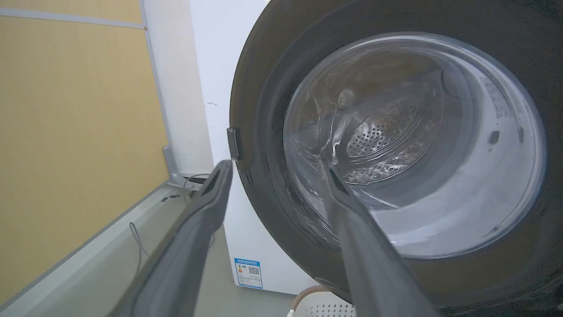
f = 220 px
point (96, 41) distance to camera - 68.9 cm
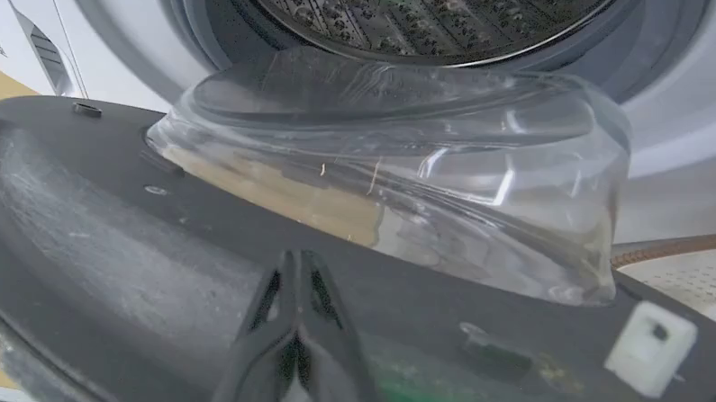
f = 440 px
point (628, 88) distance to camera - 32.3 cm
